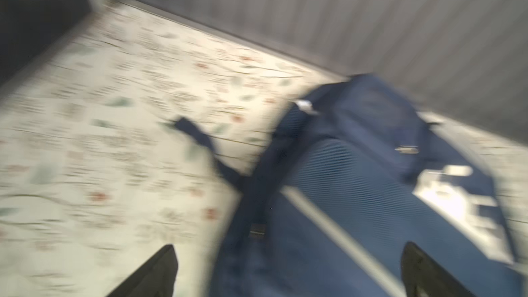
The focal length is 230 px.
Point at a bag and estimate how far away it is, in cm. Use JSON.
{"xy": [348, 204], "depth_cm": 22.4}
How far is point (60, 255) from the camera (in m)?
0.233
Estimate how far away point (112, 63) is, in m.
0.375
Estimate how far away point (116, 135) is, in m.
0.315
